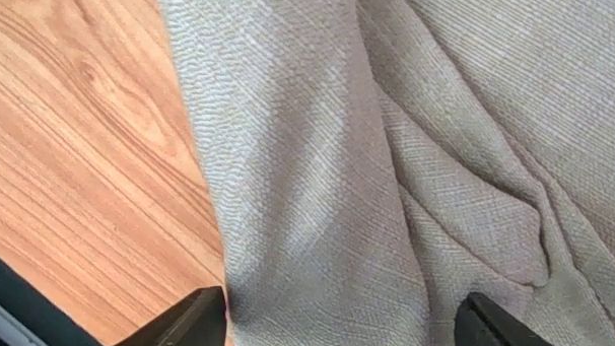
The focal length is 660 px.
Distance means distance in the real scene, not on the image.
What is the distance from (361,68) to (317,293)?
0.171ft

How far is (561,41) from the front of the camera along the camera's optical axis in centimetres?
14.1

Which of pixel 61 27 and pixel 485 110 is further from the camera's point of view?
pixel 61 27

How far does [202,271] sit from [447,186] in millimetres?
78

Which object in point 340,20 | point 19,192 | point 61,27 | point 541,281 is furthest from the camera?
point 19,192

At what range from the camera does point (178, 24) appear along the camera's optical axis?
13.1cm

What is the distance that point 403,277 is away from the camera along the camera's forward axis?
150mm

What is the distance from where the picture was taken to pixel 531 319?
15.6 centimetres

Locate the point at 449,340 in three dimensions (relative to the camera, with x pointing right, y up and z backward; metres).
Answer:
(0.035, -0.041, -0.156)

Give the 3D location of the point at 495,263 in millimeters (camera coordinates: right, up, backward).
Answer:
(44, -21, -150)

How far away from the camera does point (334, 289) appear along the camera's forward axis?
0.493 feet

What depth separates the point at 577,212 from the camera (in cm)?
14.8

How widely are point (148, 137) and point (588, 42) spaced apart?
112 mm

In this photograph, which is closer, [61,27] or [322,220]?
[322,220]

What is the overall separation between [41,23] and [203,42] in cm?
7.1

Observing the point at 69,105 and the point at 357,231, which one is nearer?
the point at 357,231

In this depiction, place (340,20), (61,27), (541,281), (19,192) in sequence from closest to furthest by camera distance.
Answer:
(340,20), (541,281), (61,27), (19,192)

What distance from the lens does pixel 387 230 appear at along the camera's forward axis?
147 millimetres

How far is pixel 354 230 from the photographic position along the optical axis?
14.5 centimetres

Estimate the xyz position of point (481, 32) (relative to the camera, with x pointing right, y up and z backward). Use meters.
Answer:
(0.039, 0.031, -0.146)

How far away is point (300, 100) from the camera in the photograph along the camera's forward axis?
133 millimetres

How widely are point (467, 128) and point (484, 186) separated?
1.4cm
